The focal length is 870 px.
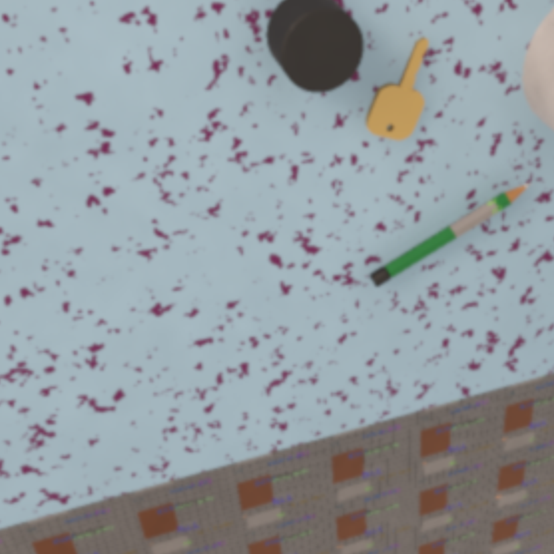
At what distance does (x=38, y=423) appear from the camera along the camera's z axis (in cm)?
47.2

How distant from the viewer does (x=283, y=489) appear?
1.623 m

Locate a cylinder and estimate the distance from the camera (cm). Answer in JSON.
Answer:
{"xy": [315, 40], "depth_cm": 36.6}

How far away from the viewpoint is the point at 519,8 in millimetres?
411

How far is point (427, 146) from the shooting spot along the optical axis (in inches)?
17.32

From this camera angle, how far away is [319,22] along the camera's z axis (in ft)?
1.187

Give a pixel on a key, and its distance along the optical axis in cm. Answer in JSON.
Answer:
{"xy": [399, 100], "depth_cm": 41.7}

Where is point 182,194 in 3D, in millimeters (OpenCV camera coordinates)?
(-44, -39, 418)

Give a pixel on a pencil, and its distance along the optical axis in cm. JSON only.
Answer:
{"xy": [445, 236], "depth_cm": 46.6}

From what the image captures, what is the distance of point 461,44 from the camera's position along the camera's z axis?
0.413 m

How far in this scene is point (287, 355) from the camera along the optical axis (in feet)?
1.619

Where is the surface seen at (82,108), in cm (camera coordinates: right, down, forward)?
(-8.2, -7.2, 38.3)

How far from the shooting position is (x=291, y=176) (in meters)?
0.429
